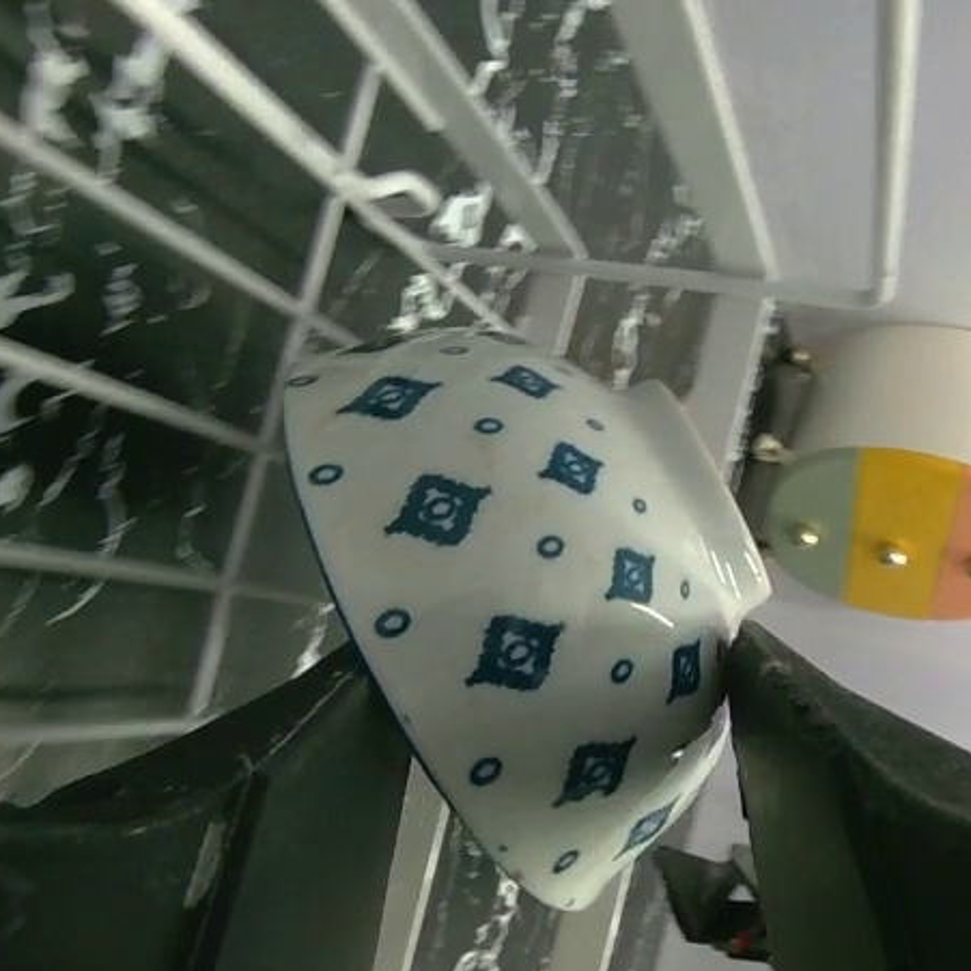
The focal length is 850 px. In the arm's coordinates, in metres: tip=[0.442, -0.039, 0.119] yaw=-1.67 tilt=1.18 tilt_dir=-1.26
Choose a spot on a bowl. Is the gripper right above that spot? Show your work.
Bowl: pixel (539, 558)
Spot straight below the gripper: (147, 514)
Error right in the image ≈ -0.025 m (measured in the arm's xy plane; from this camera angle, the point appears right of the landing spot)
Error up in the image ≈ 0.030 m (measured in the arm's xy plane; from this camera angle, the point appears below the landing spot)
Image right, in the arm's axes = (cos(yaw), sin(yaw)) = (cos(-1.67), sin(-1.67)) = (-0.099, -0.995)
Image up, in the arm's axes = (-sin(yaw), cos(yaw)) = (0.995, -0.099)
Move = error right * image right + error up * image up = -0.025 * (-0.099, -0.995) + 0.030 * (0.995, -0.099) = (0.032, 0.022) m
New position = tip + move = (0.442, -0.039) + (0.032, 0.022) = (0.474, -0.017) m
Length of the move = sqrt(0.032^2 + 0.022^2) = 0.039 m
Lined up (within 0.02 m)? 0.039 >= 0.02, so no
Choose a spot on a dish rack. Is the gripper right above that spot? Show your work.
Dish rack: pixel (468, 119)
Spot straight below the gripper: (147, 514)
Error right in the image ≈ 0.060 m
Error up in the image ≈ 0.078 m
Image right, in the arm's axes = (cos(yaw), sin(yaw)) = (cos(-1.67), sin(-1.67)) = (-0.099, -0.995)
Image up, in the arm's axes = (-sin(yaw), cos(yaw)) = (0.995, -0.099)
Move = error right * image right + error up * image up = 0.060 * (-0.099, -0.995) + 0.078 * (0.995, -0.099) = (0.072, -0.067) m
New position = tip + move = (0.442, -0.039) + (0.072, -0.067) = (0.514, -0.106) m
Length of the move = sqrt(0.072^2 + (-0.067)^2) = 0.098 m
Lined up (within 0.02 m)? 0.098 >= 0.02, so no
